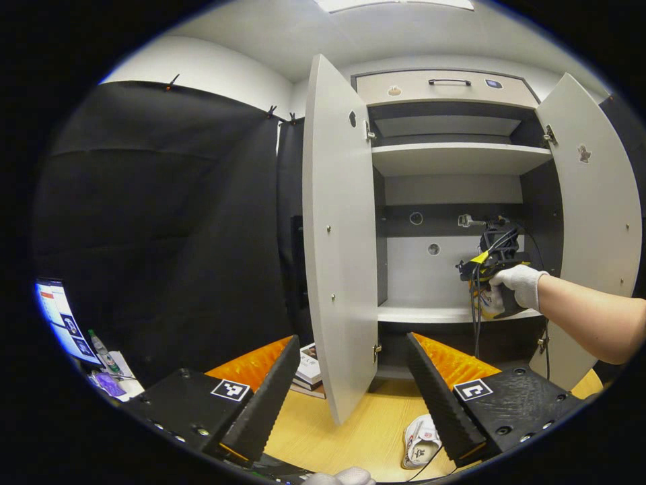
1. I wonder if the shoe cabinet seen at x=461, y=158 is further away from the camera than the spot at x=276, y=150. Yes or no?
No
2. I wonder if the spot at x=352, y=401 is further away from the camera than the spot at x=436, y=193. Yes or no?
No
3. I wonder if the spot at x=440, y=92 is further away from the camera than the spot at x=291, y=190. Yes or no?
No
4. I wonder if the spot at x=248, y=290 is further away from the camera than the spot at x=352, y=289. Yes or no?
Yes
5. Based on this photo, what's the distance between the spot at x=352, y=289 and the spot at x=436, y=193? Use a full sentence.
The spot at x=352, y=289 and the spot at x=436, y=193 are 47.5 cm apart.
6. From the spot at x=276, y=150, how far is the shoe cabinet seen at x=461, y=158? Use a full sentence.
Going straight from the spot at x=276, y=150 to the shoe cabinet seen at x=461, y=158 covers 87.3 cm.
7. Estimate, in the real 3D scene, the distance from the spot at x=352, y=401 to the spot at x=440, y=92. Use a full sentence.
The distance separating the spot at x=352, y=401 and the spot at x=440, y=92 is roughly 82.5 cm.
